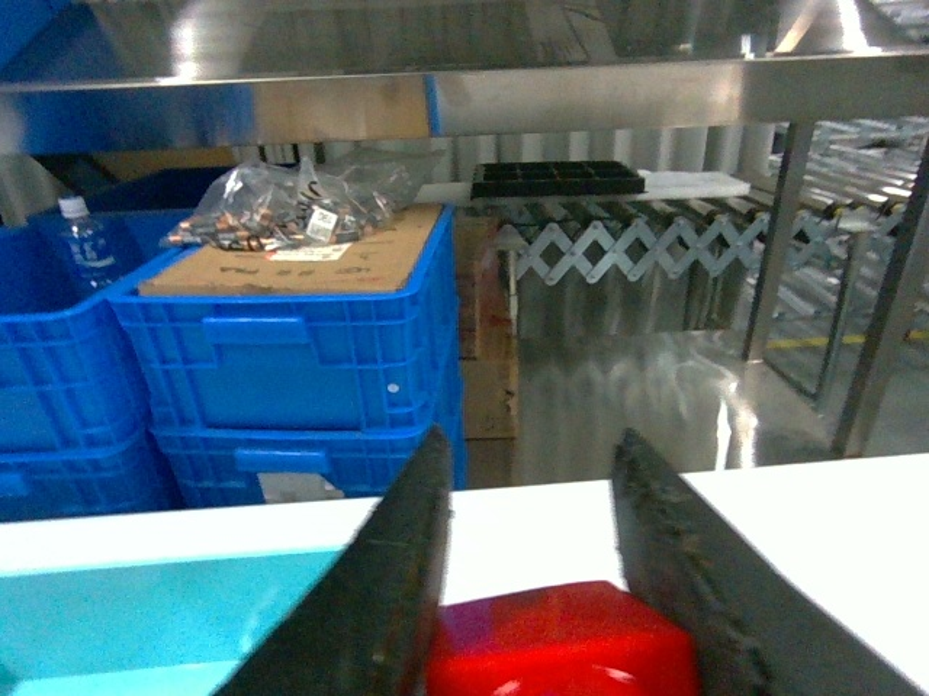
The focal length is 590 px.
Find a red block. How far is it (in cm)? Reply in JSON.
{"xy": [559, 638], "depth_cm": 6.9}
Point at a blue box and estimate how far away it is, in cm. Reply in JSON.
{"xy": [144, 615], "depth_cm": 40.9}
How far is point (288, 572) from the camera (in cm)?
40.3
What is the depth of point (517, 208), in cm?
157.7
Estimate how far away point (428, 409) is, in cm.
65.8
